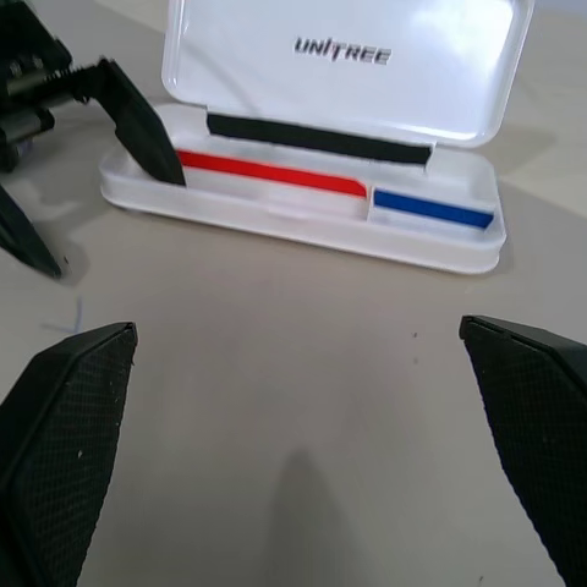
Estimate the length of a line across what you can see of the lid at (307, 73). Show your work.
Physical size ≈ 19.4 cm
Opposite edges: (163, 73), (514, 73)
Apparent size = 514 - 163 = 351 px
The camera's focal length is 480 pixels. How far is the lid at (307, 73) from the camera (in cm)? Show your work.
Distance = focal length * physical size / apparent size = 480 * 19.4 / 351 = 26.5 cm
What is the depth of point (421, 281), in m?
0.227
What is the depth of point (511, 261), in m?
0.242
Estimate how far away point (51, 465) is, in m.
0.064
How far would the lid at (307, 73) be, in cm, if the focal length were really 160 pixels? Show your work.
Distance = focal length * physical size / apparent size = 160 * 19.4 / 351 = 8.8 cm
